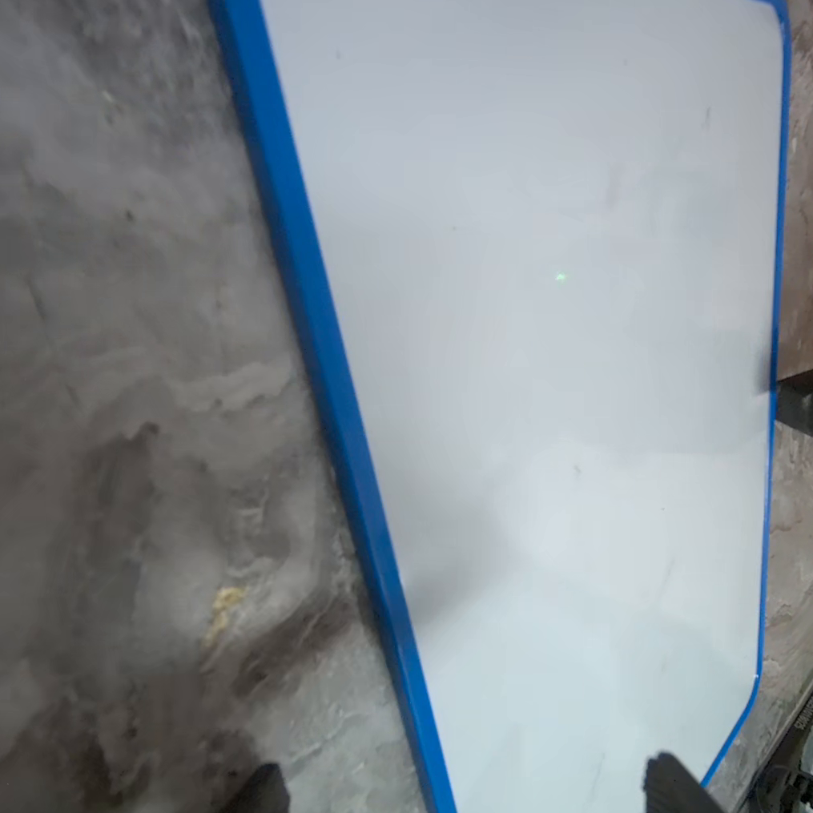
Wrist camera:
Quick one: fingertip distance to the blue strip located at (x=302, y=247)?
It's 89 millimeters.
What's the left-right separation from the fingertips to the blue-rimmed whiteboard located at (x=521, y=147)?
It comes to 11 millimeters to the right.
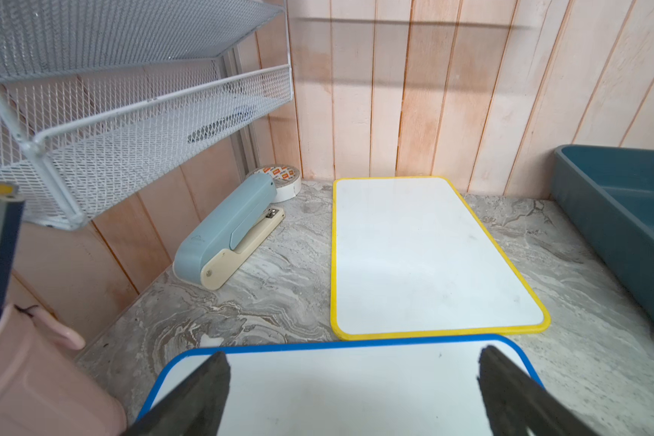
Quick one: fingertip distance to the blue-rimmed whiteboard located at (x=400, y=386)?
It's 132 millimeters.
